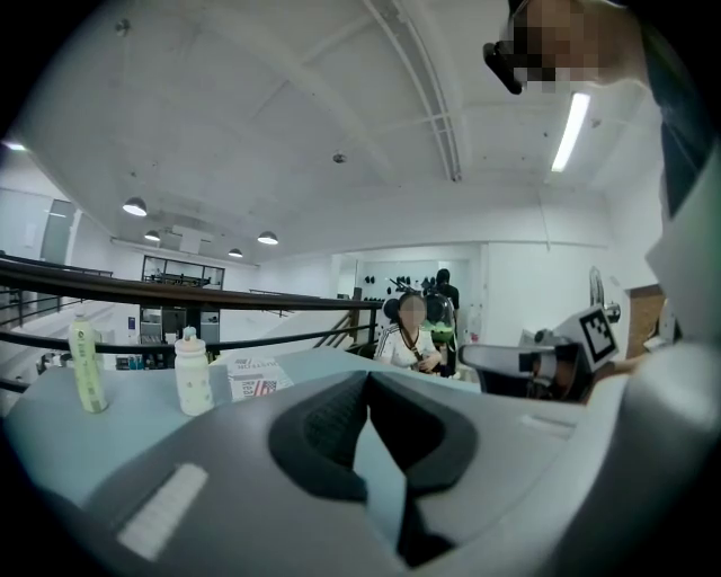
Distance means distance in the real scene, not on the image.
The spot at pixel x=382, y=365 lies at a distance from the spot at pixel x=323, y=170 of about 3.80 m.
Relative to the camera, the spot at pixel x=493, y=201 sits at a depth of 2.51 m.
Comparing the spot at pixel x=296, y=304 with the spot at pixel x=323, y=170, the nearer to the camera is the spot at pixel x=296, y=304.
